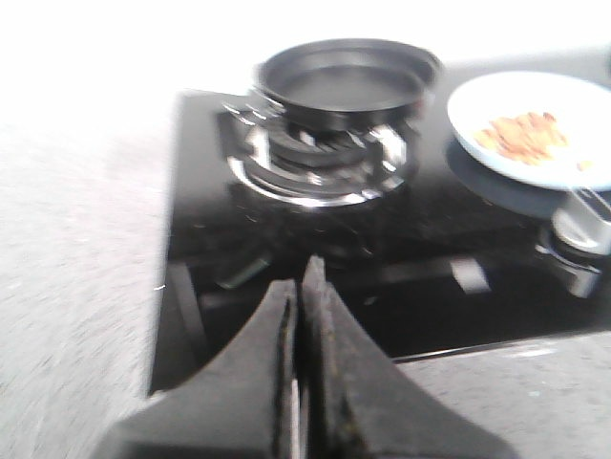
Is there a plate in view?
yes
Is it pixel column 304, row 289 or pixel column 543, row 402 that's farther from the camera? Tell me briefly.
Pixel column 543, row 402.
Pixel column 181, row 64 to pixel column 393, row 383, how far (millimetres)? Tell me briefly.
Just about 663 mm.
